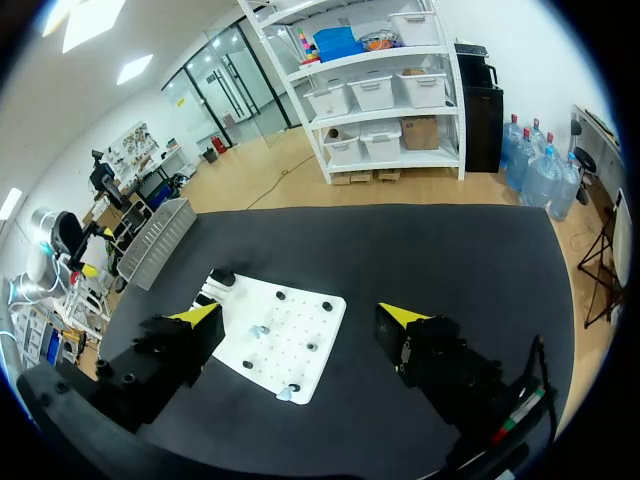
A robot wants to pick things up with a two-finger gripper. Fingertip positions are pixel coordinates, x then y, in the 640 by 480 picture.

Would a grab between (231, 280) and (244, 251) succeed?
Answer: No

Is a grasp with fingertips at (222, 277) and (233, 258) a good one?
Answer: No

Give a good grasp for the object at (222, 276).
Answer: [[221, 296], [234, 266]]

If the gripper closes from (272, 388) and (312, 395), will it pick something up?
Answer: Yes

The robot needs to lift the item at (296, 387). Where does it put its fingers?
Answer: [[279, 388], [305, 395]]

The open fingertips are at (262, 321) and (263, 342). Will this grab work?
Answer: Yes

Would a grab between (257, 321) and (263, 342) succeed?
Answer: Yes

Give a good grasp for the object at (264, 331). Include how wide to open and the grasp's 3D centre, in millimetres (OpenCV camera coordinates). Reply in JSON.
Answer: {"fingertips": [[258, 321], [262, 341]], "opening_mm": 34, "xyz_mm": [-69, 146, 286]}

